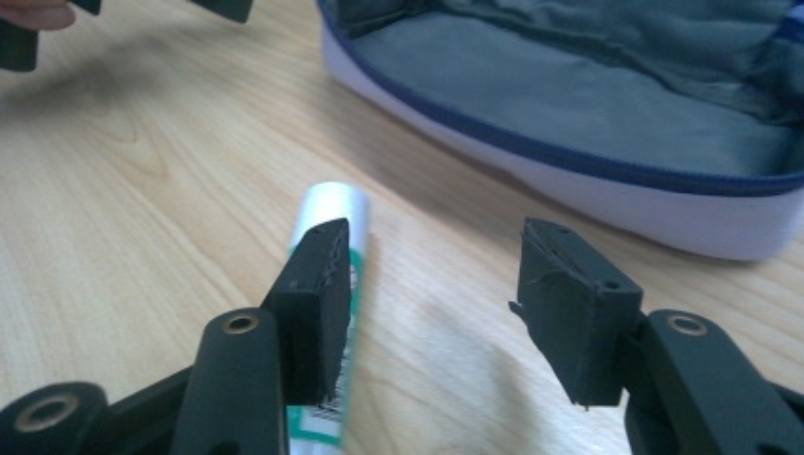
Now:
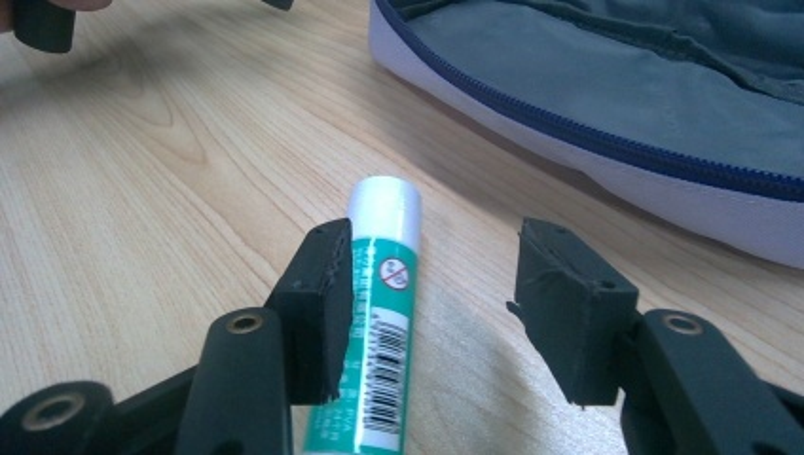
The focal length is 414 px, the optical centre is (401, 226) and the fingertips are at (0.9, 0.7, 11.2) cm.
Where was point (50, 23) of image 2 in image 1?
[12, 43]
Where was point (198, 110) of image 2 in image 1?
[161, 126]
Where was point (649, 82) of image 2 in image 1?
[584, 88]
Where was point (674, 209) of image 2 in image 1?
[594, 205]
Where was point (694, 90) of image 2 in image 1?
[625, 94]
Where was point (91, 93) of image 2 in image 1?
[59, 113]
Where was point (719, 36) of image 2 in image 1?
[649, 44]
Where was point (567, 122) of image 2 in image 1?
[505, 130]
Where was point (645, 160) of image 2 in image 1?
[573, 163]
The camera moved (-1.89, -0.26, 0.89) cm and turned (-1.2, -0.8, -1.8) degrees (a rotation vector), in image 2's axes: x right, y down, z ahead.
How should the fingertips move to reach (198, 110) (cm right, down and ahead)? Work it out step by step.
In image 1: (161, 126)
Lens distortion: small
Corrected for the turn = (161, 126) rotated by (1.2, 0.8, 1.8) degrees = (171, 110)
Shift in x = 171 - 198 = -27 px
Pixels from centre = 171 - 401 = -230 px
Depth = (focal length * move right - pixels from centre * move ahead) / shift = (414 * (-1.89) - (-230) * 0.89) / (-27) = (-782.46 - (-204.7)) / (-27) = -577.76 / (-27) = 21.4 cm
Right of the camera = (x - centre x) * depth / focal length = (198 - 401) * 21.4 / 414 = -10.5 cm
Down from the camera = (y - centre y) * depth / focal length = (110 - 226) * 21.4 / 414 = -6.0 cm
Offset = (right, down, depth) - fingertips = (-10.5, -6.0, 21.4) - (0.9, 0.7, 11.2) = (-11.4, -6.7, 10.2) cm
Between the fingers? no
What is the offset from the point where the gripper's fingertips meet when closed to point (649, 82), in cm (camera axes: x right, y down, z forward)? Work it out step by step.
In image 1: (584, 88)
Lens distortion: small
Corrected for the turn = (584, 88) rotated by (1.2, 0.8, 1.8) degrees = (597, 83)
Shift in x = 597 - 649 = -52 px
Pixels from centre = 597 - 401 = 196 px
Depth = (focal length * move right - pixels from centre * move ahead) / shift = (414 * (-1.89) - 196 * 0.89) / (-52) = (-782.46 - 174.44) / (-52) = -956.9 / (-52) = 18.4 cm
Right of the camera ≈ 11.2 cm
Down from the camera ≈ -6.5 cm
Offset = (right, down, depth) - fingertips = (11.2, -6.5, 18.4) - (0.9, 0.7, 11.2) = (10.3, -7.2, 7.2) cm
Between the fingers? no
